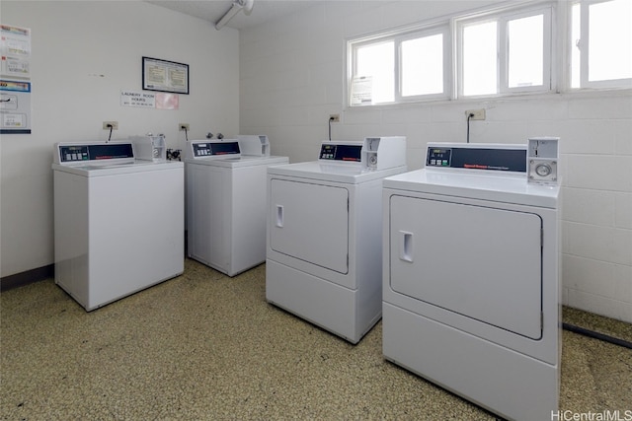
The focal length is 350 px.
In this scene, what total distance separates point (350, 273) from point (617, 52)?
2.17 metres

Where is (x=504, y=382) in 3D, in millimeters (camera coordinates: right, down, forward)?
(825, 754, 1529)

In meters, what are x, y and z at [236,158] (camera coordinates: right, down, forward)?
(-0.81, -0.53, 3.55)

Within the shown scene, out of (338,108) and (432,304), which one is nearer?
(432,304)

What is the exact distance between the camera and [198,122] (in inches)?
156

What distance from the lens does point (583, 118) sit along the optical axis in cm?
220

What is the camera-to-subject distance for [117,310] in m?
2.53

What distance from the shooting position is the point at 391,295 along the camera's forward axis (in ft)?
6.15

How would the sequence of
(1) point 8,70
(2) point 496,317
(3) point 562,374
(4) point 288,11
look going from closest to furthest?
(2) point 496,317, (3) point 562,374, (1) point 8,70, (4) point 288,11

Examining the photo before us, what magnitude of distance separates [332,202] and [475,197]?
2.76 feet

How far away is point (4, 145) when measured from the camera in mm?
2668

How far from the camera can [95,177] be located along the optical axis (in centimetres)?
241

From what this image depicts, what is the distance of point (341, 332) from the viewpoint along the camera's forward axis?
2172mm

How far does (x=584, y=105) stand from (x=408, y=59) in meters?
1.39

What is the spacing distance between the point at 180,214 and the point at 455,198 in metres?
2.31

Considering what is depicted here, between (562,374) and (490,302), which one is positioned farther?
(562,374)

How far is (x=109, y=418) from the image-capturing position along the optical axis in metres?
1.54

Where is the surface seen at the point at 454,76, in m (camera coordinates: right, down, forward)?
(1.07, -1.03, 2.69)

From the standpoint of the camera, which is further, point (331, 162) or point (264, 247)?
point (264, 247)

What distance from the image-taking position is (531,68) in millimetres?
2420

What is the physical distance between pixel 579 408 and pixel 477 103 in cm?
196

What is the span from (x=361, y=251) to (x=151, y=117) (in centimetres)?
270

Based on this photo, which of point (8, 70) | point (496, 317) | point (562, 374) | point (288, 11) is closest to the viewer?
point (496, 317)
